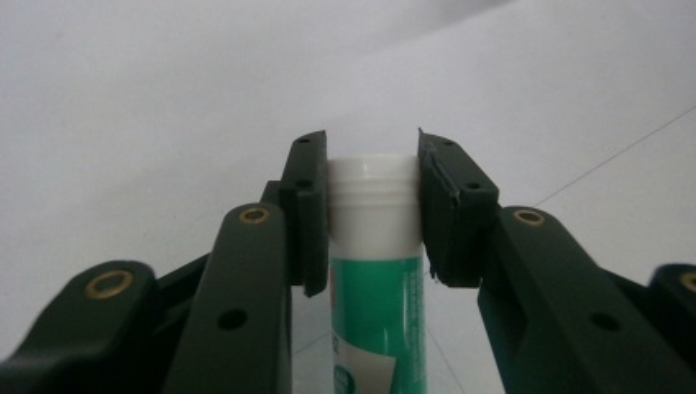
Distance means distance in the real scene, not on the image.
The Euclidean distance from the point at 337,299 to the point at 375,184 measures 34 millimetres.
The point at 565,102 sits 196 millimetres from the camera.
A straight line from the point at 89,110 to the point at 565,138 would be 227 millimetres long.
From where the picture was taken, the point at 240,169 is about 152 millimetres away.
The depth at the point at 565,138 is 188 millimetres.
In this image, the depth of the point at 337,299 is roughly 101 millimetres.
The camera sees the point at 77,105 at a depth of 147 millimetres.
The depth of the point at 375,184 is 97 millimetres.
